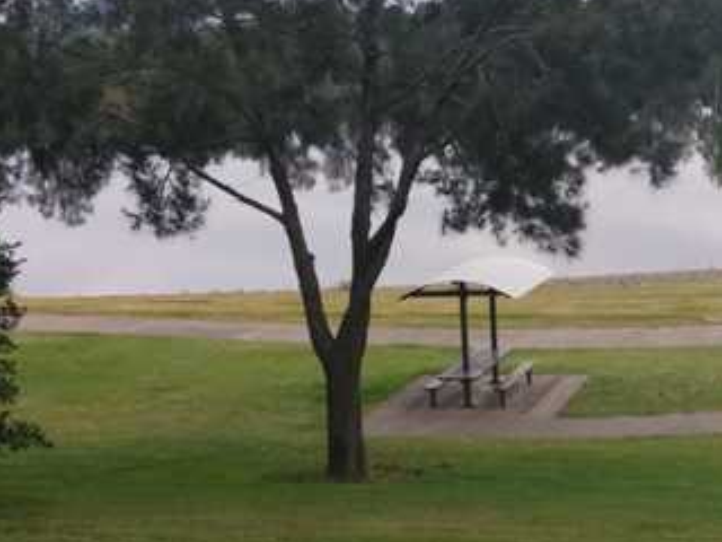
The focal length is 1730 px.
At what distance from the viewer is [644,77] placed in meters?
15.4

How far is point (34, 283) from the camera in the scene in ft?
175

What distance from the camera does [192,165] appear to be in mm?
16667

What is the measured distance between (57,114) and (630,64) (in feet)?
16.9

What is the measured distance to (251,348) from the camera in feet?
95.5

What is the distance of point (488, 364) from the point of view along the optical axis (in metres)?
25.5

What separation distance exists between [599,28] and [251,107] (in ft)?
10.3

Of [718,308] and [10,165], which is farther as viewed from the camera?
[718,308]

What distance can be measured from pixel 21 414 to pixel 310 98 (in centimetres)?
960

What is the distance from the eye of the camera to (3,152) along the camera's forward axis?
15822 millimetres

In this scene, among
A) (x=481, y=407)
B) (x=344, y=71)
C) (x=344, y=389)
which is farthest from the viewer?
(x=481, y=407)

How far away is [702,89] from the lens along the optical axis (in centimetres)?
1644

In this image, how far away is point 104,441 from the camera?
20469mm

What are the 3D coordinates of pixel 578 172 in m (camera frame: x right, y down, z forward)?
(2.15, -0.97, 17.00)

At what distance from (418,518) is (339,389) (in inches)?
172

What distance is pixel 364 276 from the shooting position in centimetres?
1751

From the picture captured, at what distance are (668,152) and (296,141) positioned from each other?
142 inches

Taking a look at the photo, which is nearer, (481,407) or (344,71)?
(344,71)

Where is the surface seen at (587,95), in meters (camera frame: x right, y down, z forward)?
(2.03, -1.56, 15.44)

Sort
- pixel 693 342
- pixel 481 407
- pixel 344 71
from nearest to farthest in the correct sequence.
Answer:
pixel 344 71 < pixel 481 407 < pixel 693 342

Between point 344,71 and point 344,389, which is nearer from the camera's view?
point 344,71

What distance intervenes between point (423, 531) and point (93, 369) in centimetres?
1560

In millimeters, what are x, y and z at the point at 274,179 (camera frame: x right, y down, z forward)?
(-851, -897, 17073)
